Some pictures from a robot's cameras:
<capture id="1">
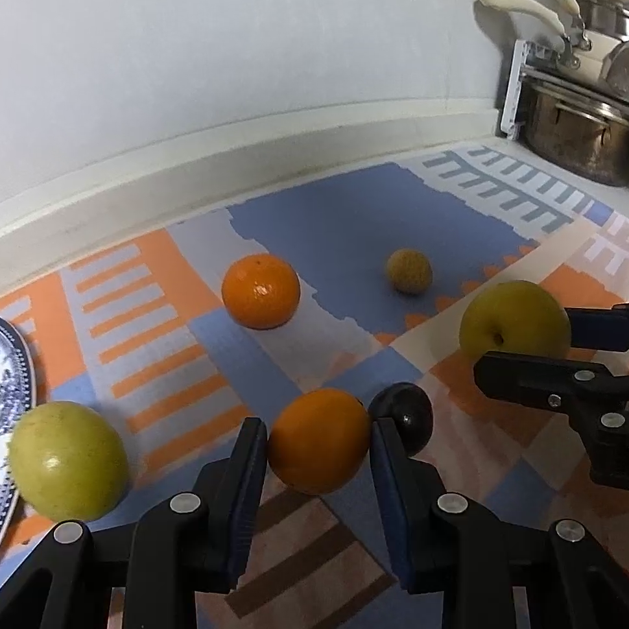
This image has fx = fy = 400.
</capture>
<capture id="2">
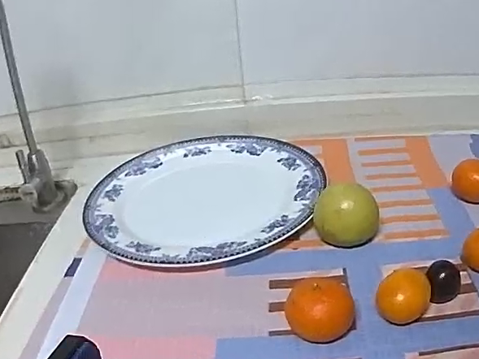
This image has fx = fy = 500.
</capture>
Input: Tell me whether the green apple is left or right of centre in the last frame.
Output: right
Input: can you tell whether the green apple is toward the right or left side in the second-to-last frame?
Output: left
